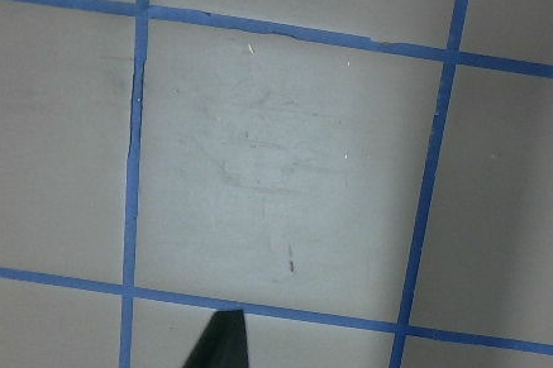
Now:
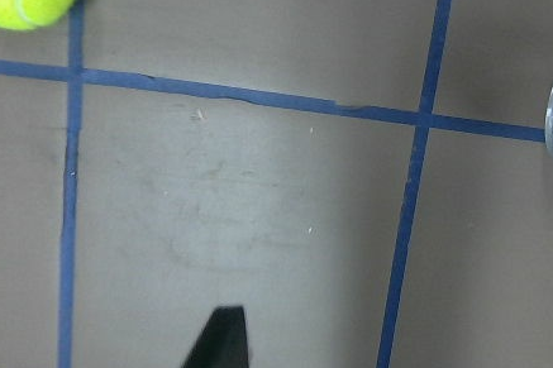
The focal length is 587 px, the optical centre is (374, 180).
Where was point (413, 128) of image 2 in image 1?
[441, 64]
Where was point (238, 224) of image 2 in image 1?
[282, 149]
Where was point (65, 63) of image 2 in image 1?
[133, 0]
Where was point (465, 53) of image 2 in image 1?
out of view
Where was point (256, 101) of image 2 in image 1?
[299, 36]
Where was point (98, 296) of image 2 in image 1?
[158, 210]
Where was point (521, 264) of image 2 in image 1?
[539, 193]
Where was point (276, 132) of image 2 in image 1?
[317, 65]
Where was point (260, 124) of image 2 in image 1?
[302, 57]
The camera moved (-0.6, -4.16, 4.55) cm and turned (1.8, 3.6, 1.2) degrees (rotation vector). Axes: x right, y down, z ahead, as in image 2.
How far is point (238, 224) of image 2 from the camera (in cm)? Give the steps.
Match in image 1: (282, 149)
Lens distortion: small
With the camera's turn undone = (282, 149) rotated by (-1.8, -3.6, -1.2) degrees = (243, 170)
Parallax in y = 170 - 224 = -54 px
Pixels from centre = 170 - 180 = -10 px
Depth = (focal length * move down - pixels from centre * move ahead) / parallax = (587 * (-4.16) - (-10) * 4.55) / (-54) = (-2441.92 - (-45.5)) / (-54) = -2396.42 / (-54) = 44.4 cm
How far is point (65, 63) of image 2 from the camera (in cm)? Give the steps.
Match in image 1: (133, 0)
Lens distortion: small
With the camera's turn undone = (133, 0) rotated by (-1.8, -3.6, -1.2) degrees = (87, 21)
Parallax in y = 21 - 63 = -42 px
Pixels from centre = 21 - 180 = -159 px
Depth = (focal length * move down - pixels from centre * move ahead) / parallax = (587 * (-4.16) - (-159) * 4.55) / (-42) = (-2441.92 - (-723.45)) / (-42) = -1718.47 / (-42) = 40.9 cm
